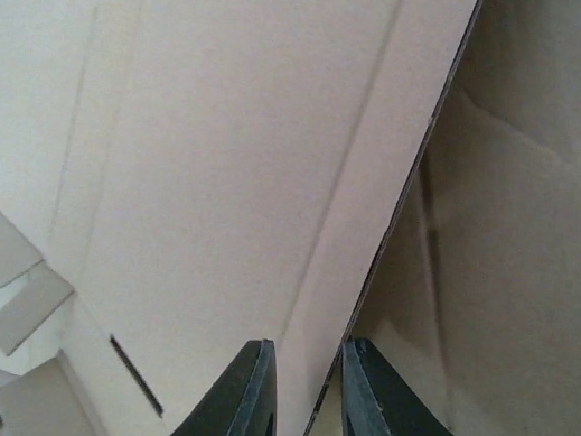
- Please estimate how far the surface at (49, 93) lies from the surface at (365, 414). In inches, please. No need to be exact. Spell it out.
- nine inches
- How far from the surface at (530, 230) is the surface at (253, 308), in inches? No need to be exact. Spell it out.
- three inches
- How far back from the lens is the surface at (530, 230), in inches? No need to be exact. Spell it out.
- three inches
